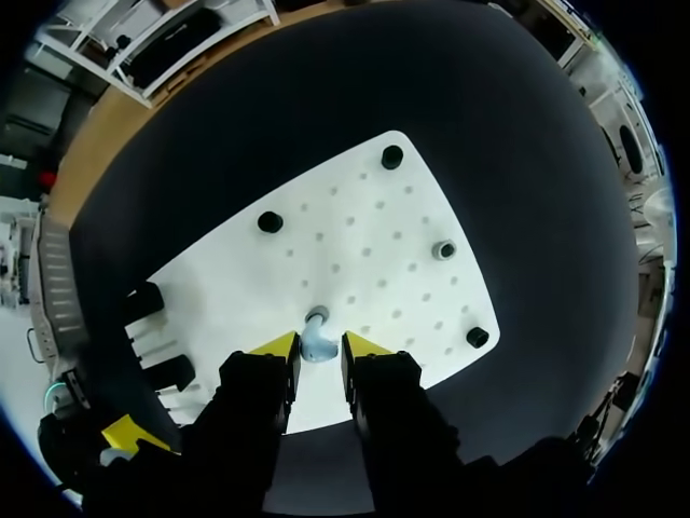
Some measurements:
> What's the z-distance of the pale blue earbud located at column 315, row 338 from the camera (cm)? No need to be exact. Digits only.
10
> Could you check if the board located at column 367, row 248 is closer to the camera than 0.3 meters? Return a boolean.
True
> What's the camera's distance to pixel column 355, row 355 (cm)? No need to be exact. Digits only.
8
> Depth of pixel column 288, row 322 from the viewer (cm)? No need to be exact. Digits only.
13
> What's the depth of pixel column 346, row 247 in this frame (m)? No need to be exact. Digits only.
0.13
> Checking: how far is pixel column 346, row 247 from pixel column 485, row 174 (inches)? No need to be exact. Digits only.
4
